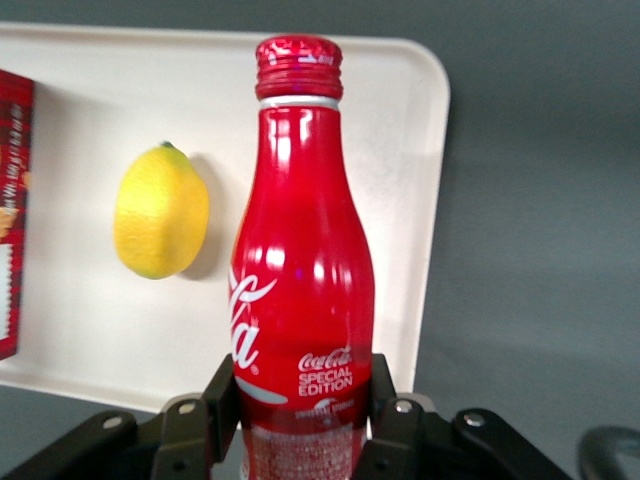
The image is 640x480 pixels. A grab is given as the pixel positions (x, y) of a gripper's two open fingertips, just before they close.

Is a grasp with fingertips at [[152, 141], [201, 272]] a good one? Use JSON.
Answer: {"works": true}

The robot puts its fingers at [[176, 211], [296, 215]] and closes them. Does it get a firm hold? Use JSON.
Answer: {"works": false, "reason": "finger_hits_object"}

